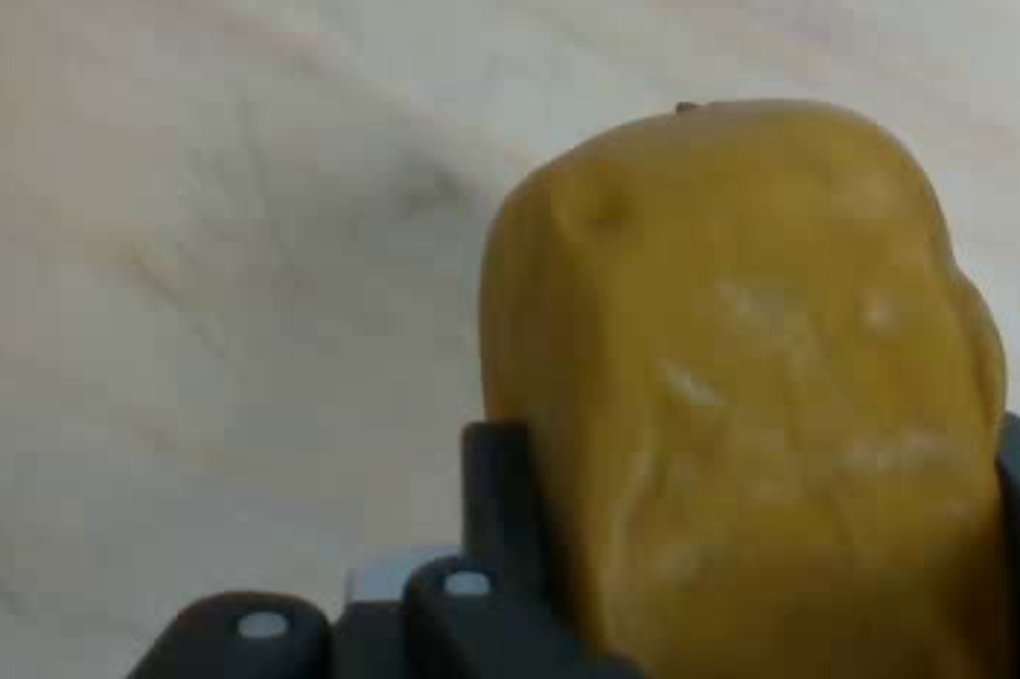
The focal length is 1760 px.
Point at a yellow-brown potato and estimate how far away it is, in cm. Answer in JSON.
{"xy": [744, 348], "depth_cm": 16.8}
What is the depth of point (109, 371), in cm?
27.3
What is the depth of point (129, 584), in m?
0.27
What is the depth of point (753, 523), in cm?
16.1
